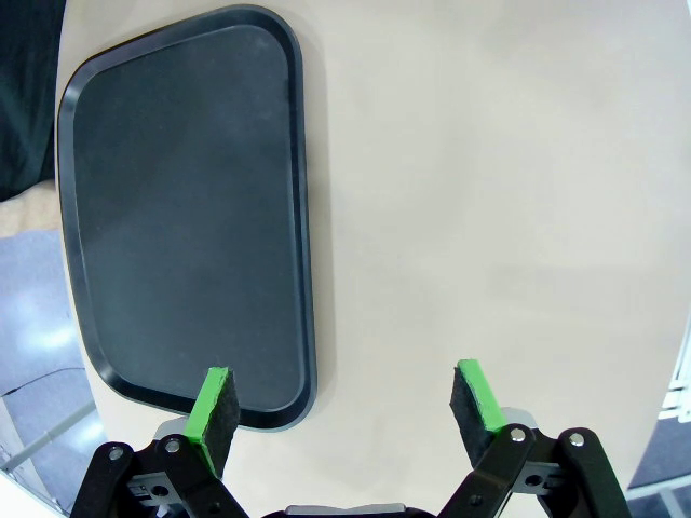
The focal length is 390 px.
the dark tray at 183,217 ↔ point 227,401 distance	0.212 metres
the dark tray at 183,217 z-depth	0.299 metres
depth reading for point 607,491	0.063 metres
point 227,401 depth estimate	0.129 metres
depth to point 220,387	0.125 metres
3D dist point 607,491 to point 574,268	0.211 metres
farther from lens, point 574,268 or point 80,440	Point 80,440
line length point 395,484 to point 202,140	0.337 metres
